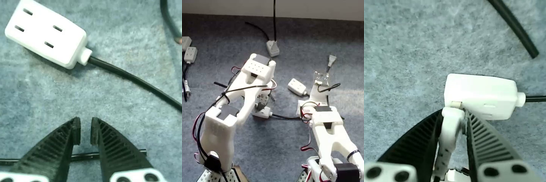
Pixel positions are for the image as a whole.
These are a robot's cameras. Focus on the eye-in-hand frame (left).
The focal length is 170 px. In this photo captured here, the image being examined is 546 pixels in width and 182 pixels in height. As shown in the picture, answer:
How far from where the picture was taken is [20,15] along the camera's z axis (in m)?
0.113

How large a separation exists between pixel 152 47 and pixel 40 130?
10.5 centimetres

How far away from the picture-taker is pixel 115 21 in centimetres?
12.8

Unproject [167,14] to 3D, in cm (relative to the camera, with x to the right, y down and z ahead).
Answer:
(5.5, -5.5, 12.2)

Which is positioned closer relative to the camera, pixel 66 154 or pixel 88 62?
pixel 66 154

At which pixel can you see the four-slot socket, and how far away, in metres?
(44,34), 0.112 metres

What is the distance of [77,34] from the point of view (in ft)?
0.366

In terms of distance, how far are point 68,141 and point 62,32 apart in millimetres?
68

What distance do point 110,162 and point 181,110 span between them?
0.071 metres

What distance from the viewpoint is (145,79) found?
0.410 feet

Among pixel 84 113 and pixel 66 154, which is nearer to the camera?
pixel 66 154

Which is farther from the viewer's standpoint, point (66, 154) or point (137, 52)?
point (137, 52)

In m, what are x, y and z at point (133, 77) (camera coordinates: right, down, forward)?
(0.031, -0.010, 0.123)

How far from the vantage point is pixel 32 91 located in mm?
134

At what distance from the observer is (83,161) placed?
0.130m

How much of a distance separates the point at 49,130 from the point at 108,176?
7.1cm

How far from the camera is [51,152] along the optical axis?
0.290 feet

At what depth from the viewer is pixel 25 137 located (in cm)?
13.5
